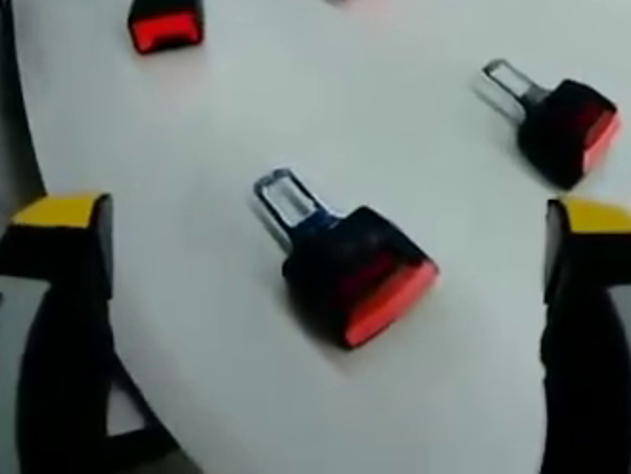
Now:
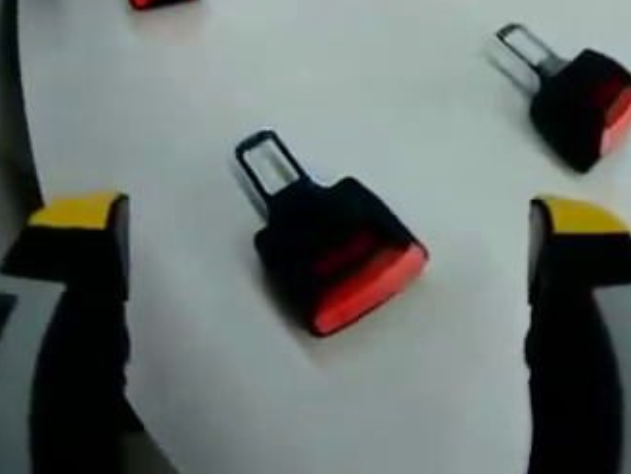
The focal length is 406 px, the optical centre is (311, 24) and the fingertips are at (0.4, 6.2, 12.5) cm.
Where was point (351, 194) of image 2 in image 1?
[366, 221]
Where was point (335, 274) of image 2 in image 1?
[358, 292]
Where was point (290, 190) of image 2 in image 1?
[309, 222]
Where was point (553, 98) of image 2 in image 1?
[537, 125]
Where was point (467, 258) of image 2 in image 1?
[471, 275]
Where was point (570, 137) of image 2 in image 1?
[555, 159]
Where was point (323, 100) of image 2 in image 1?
[329, 137]
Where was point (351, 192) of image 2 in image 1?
[366, 220]
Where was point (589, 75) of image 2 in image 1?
[570, 103]
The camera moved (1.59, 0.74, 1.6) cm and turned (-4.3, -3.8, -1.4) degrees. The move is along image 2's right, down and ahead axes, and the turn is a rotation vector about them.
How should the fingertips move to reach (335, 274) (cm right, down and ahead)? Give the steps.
Match in image 1: (358, 292)
Lens distortion: too large to triangulate
Estimated depth ≈ 11.3 cm
Right of the camera ≈ 0.8 cm
Down from the camera ≈ 8.0 cm
From the fingertips = (right, down, depth) - fingertips = (0.8, 8.0, 11.3) - (0.4, 6.2, 12.5) = (0.4, 1.8, -1.2) cm
Between the fingers? no
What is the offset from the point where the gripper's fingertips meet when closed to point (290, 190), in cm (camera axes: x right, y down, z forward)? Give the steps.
Match in image 1: (309, 222)
Lens distortion: large, but it has little effect on this depth
Without the rotation = (309, 222) rotated by (4.3, 3.8, 1.4) degrees = (331, 186)
Parallax in x = 331 - 290 = 41 px
Pixels from centre = 331 - 311 = 20 px
Depth = (focal length × move right - pixels from centre × move ahead) / parallax = (406 × 1.59 - 20 × 1.6) / 41 = (645.54 - 32) / 41 = 613.54 / 41 = 15.0 cm
Right of the camera ≈ -0.8 cm
Down from the camera ≈ 6.5 cm
From the fingertips = (right, down, depth) - fingertips = (-0.8, 6.5, 15.0) - (0.4, 6.2, 12.5) = (-1.2, 0.3, 2.5) cm
Between the fingers? no
